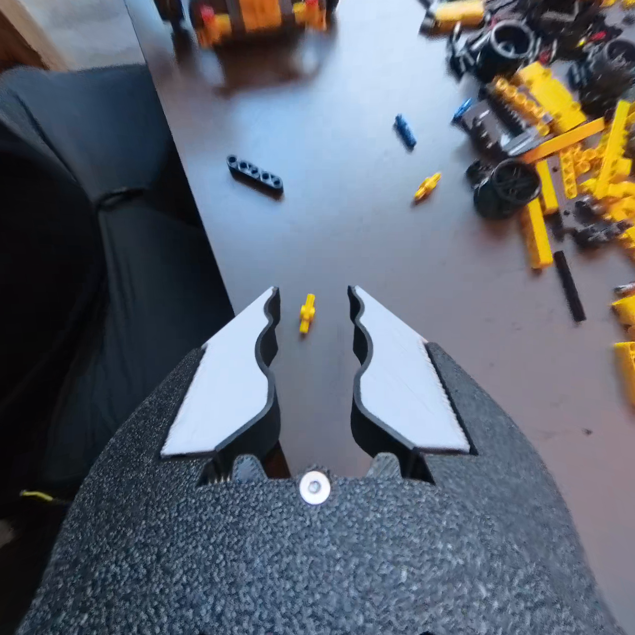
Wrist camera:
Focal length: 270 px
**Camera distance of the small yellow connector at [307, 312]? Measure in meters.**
Approximately 0.156 m

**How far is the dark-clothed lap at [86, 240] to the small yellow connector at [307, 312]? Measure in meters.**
Approximately 0.227 m

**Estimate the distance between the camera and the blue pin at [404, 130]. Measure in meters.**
Approximately 0.183 m

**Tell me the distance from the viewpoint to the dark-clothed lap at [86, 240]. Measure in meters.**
Approximately 0.238 m

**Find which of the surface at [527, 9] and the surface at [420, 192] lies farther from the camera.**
The surface at [527, 9]

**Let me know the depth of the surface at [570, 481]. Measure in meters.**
Approximately 0.153 m

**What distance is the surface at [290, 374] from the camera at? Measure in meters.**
Approximately 0.156 m

